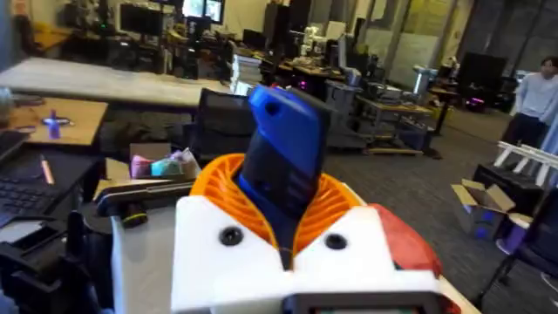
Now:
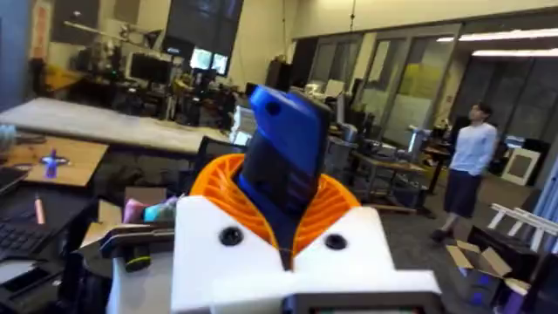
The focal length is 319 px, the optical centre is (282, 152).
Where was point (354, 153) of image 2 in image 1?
[358, 98]
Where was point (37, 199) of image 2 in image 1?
[44, 160]
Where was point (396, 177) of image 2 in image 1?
[402, 120]
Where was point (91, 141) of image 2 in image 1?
[90, 100]
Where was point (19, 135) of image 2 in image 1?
[16, 98]
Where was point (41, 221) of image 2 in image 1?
[50, 181]
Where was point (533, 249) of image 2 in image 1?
[538, 184]
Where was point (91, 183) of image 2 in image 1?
[97, 141]
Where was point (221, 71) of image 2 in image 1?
[216, 19]
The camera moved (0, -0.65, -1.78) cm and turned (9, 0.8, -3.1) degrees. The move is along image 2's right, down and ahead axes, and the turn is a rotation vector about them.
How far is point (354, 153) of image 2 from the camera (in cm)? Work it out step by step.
Same point in image 1: (358, 98)
Lens distortion: small
Without the rotation = (358, 98) rotated by (-9, -0.8, 3.1) degrees = (354, 153)
Parallax in x = 354 - 354 = 0 px, too small to triangulate
Estimated depth ≈ 449.7 cm
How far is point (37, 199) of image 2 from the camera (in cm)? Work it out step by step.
Same point in image 1: (44, 160)
Lens distortion: small
Without the rotation = (44, 160) rotated by (-9, -0.8, 3.1) degrees = (32, 198)
Parallax in x = 32 - 37 = -5 px, too small to triangulate
Estimated depth ≈ 82.3 cm
